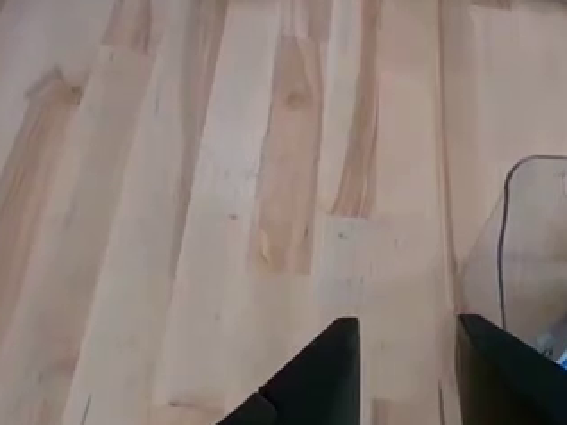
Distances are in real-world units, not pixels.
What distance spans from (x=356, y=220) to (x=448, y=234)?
0.07 meters

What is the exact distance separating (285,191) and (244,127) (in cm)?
6.3

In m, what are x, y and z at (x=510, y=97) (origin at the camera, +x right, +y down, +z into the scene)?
(0.196, -0.100, 0.486)

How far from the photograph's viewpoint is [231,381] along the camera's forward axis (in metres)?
0.35

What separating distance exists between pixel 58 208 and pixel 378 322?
8.84 inches

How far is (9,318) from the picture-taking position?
368 millimetres

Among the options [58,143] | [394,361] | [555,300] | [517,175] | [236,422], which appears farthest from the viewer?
[58,143]

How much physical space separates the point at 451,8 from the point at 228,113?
243 millimetres

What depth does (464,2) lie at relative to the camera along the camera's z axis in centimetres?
54.2

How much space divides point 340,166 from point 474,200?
0.10 m

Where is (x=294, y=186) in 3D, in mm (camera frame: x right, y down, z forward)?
(9, -18, 427)

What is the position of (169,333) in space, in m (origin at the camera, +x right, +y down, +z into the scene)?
(-0.069, 0.075, 0.368)

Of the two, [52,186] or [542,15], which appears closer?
[52,186]

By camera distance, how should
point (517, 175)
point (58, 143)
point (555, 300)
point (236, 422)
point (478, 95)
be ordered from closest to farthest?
point (236, 422) < point (517, 175) < point (555, 300) < point (58, 143) < point (478, 95)

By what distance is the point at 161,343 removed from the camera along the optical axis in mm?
364

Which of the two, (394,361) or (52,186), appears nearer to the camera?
(394,361)

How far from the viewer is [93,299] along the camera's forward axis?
377 millimetres

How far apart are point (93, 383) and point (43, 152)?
16.9 cm

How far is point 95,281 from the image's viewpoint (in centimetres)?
38.3

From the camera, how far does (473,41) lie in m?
0.52

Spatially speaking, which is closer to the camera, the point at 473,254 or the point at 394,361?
the point at 394,361

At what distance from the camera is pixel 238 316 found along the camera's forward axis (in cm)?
37.5

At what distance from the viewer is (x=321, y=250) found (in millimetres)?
402
